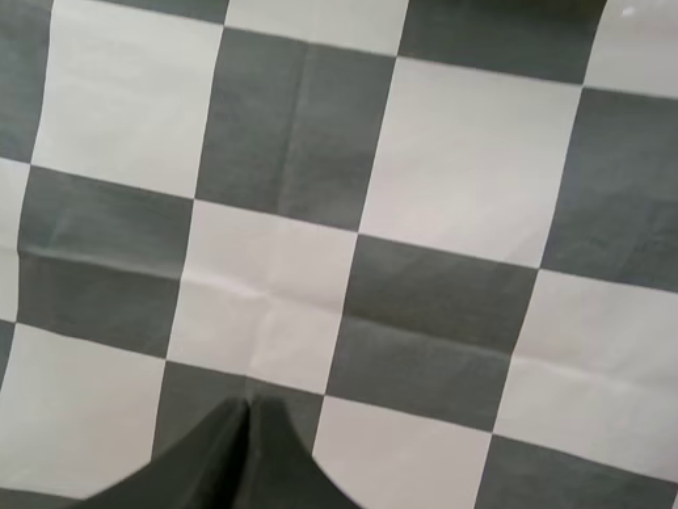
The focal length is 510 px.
The picture puts the surface at <339, 238> at a depth of 46.3 cm.
The surface at <137, 71> lies at roughly 45.8 cm from the camera.
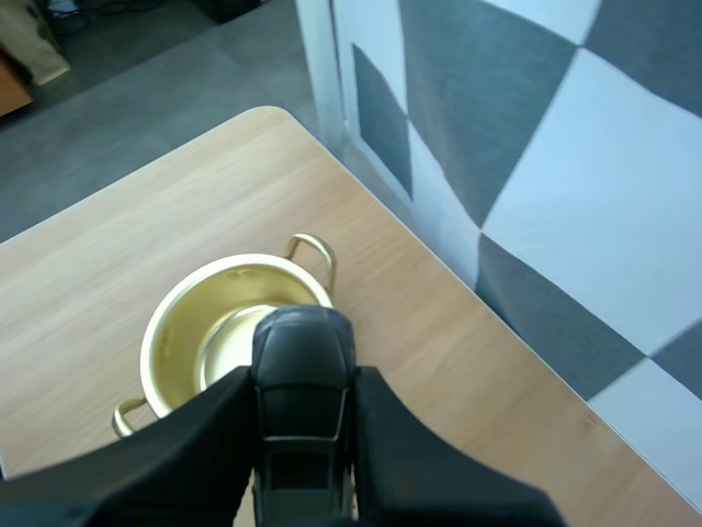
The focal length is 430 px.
The picture puts the surface at <213, 109> at a depth of 161.0 cm.
The surface at <421, 266> lies at roughly 45.4 cm from the camera.
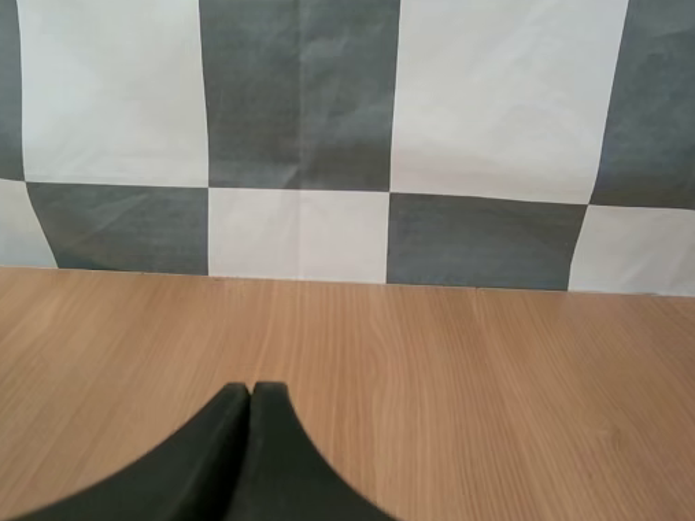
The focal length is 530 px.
The picture puts the surface at <476, 413> at a depth of 33.4 cm.
The surface at <169, 98> lies at roughly 43.2 cm from the camera.
